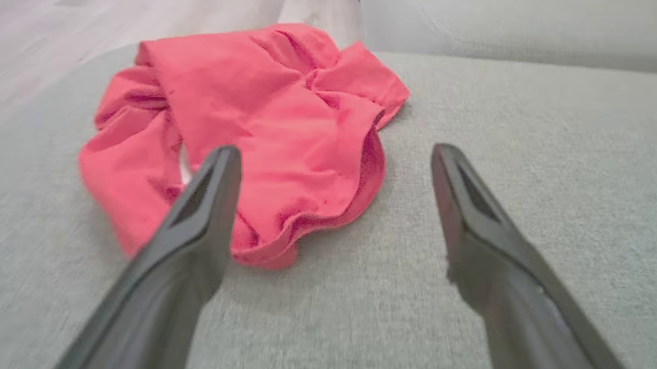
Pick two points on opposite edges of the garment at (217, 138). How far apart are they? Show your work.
True size: about 15.3 cm
Edges: (97, 127), (382, 155)
Size in the image = sqrt((382 - 97)^2 + (155 - 127)^2) = 286 px
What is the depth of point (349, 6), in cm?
179.1
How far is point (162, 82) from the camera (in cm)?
26.5
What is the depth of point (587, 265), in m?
0.229
